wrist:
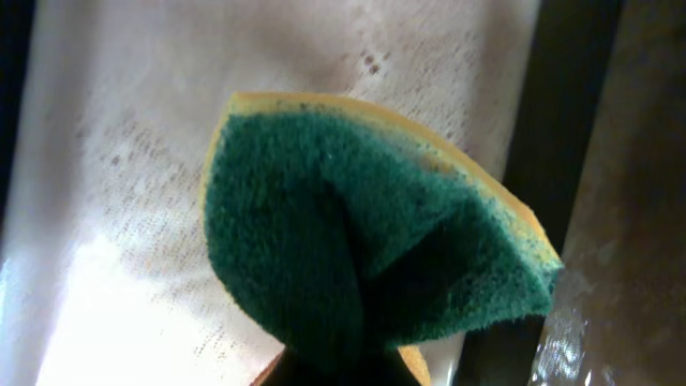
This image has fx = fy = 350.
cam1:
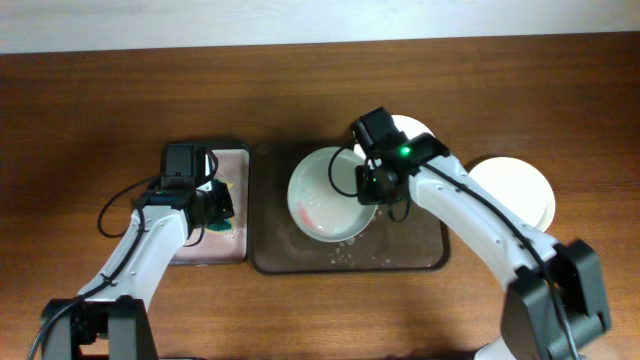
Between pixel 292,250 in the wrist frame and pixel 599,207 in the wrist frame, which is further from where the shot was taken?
pixel 599,207 in the wrist frame
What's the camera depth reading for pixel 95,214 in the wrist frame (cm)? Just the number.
12.5
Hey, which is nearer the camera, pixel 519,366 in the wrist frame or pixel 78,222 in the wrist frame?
pixel 78,222 in the wrist frame
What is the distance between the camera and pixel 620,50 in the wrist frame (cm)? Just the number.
14.6
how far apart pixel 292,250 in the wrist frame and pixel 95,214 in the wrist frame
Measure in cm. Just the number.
10.0
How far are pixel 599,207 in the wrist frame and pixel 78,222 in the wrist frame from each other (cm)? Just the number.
21.0
